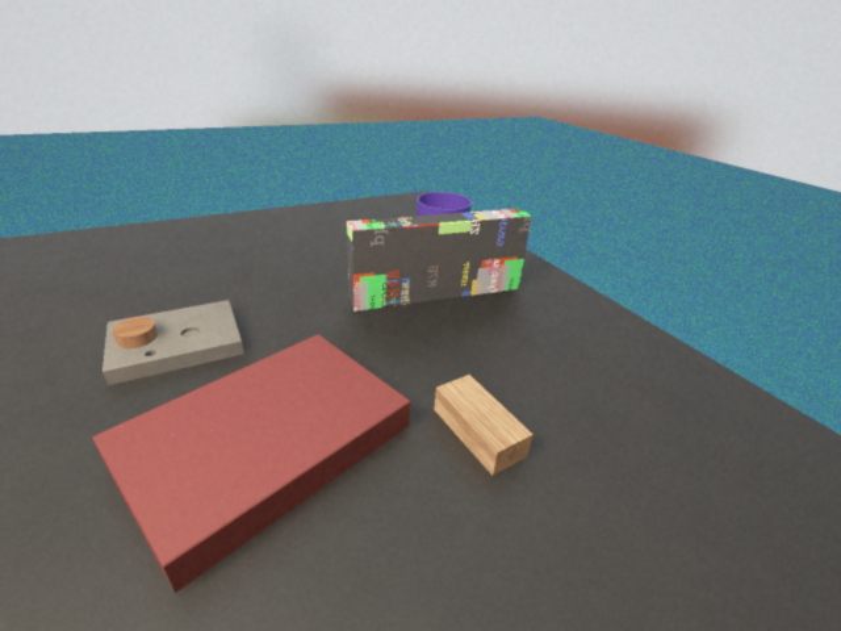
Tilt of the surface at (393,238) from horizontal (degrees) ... 90
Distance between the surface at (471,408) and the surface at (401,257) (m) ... 0.19
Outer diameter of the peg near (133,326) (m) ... 0.03
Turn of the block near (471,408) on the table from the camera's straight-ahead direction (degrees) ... 34
